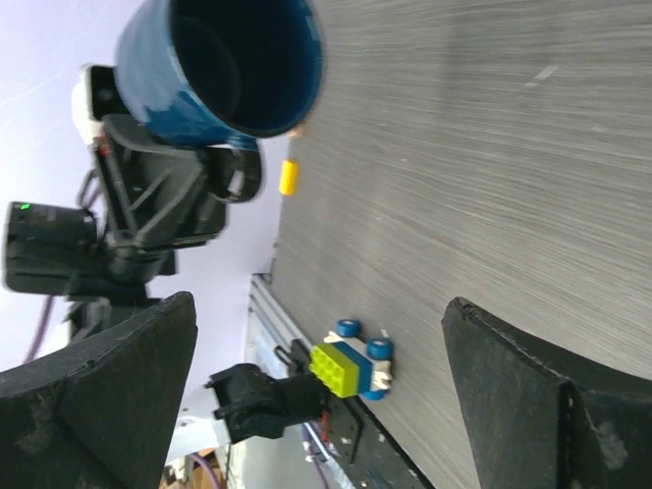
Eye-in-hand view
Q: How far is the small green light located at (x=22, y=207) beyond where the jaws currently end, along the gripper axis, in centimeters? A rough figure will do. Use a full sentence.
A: Along where the gripper points, the separation between its tips and the small green light located at (x=22, y=207) is 15 centimetres.
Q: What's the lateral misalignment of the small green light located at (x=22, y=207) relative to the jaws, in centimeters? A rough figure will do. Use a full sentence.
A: Compared with the fingertips, the small green light located at (x=22, y=207) sits off to the side by 23 centimetres left.
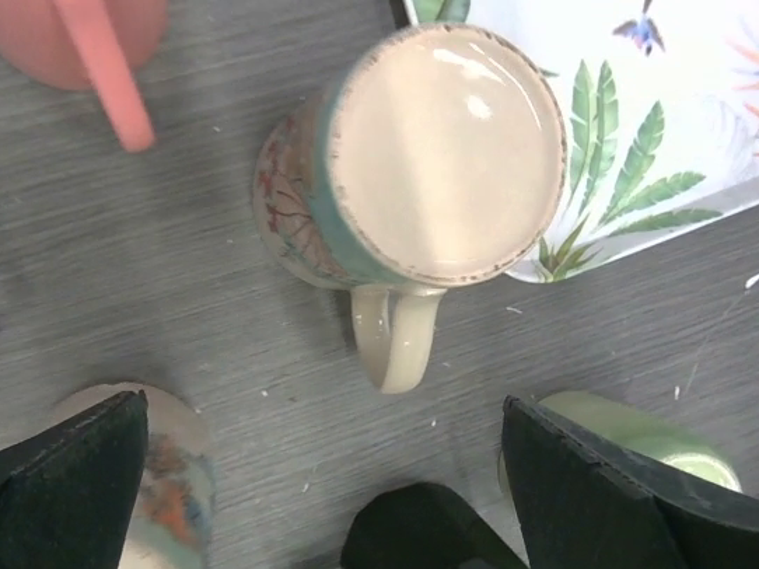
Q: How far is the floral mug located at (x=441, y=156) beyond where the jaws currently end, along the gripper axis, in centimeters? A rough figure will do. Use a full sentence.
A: Along where the gripper points, the separation between its tips and the floral mug located at (x=441, y=156) is 7 centimetres.
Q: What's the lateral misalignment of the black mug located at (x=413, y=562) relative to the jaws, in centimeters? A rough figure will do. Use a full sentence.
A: Compared with the fingertips, the black mug located at (x=413, y=562) sits off to the side by 4 centimetres right.
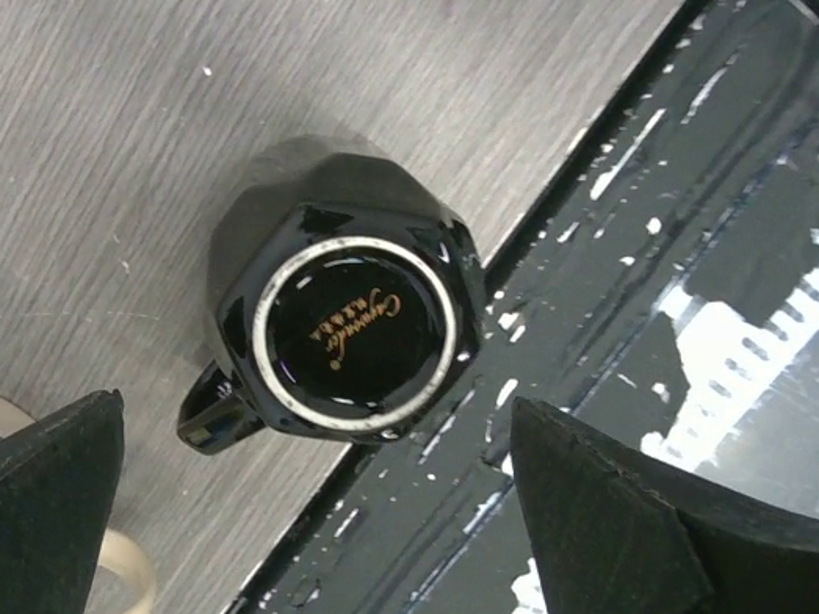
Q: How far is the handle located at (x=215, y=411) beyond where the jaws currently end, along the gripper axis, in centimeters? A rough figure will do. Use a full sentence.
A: Along where the gripper points, the separation between its tips and the handle located at (x=215, y=411) is 4 centimetres.
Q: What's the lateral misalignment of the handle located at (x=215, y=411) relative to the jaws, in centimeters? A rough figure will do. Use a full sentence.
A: Compared with the fingertips, the handle located at (x=215, y=411) sits off to the side by 3 centimetres left.
